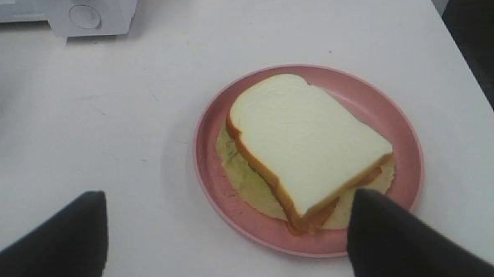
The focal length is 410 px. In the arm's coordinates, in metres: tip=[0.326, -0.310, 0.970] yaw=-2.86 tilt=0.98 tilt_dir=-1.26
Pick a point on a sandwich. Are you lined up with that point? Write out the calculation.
Sandwich: at (307, 145)
Going straight down, the gripper lands: below the image
Error right in the image ≈ 0.069 m
Error up in the image ≈ 0.140 m
Image right, in the arm's axes = (cos(yaw), sin(yaw)) = (cos(-2.86), sin(-2.86)) = (-0.961, -0.278)
Image up, in the arm's axes = (-sin(yaw), cos(yaw)) = (0.278, -0.961)
Move = error right × image right + error up × image up = 0.069 × (-0.961, -0.278) + 0.140 × (0.278, -0.961) = (-0.027, -0.154) m
Goal = tip + move = (0.326, -0.310) + (-0.027, -0.154) = (0.299, -0.464) m
Length of the move = √((-0.027)² + (-0.154)²) = 0.156 m
Lined up (within 0.02 m)? 0.156 ≥ 0.02, so no
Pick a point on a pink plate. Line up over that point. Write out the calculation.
Pink plate: at (221, 204)
Going straight down, the gripper lands: below the image
Error right in the image ≈ -0.008 m
Error up in the image ≈ 0.104 m
Image right, in the arm's axes = (cos(yaw), sin(yaw)) = (cos(-2.86), sin(-2.86)) = (-0.961, -0.278)
Image up, in the arm's axes = (-sin(yaw), cos(yaw)) = (0.278, -0.961)
Move = error right × image right + error up × image up = -0.008 × (-0.961, -0.278) + 0.104 × (0.278, -0.961) = (0.037, -0.098) m
Goal = tip + move = (0.326, -0.310) + (0.037, -0.098) = (0.363, -0.408) m
Length of the move = √(0.037² + (-0.098)²) = 0.105 m
Lined up already (within 0.02 m)? 0.105 ≥ 0.02, so no
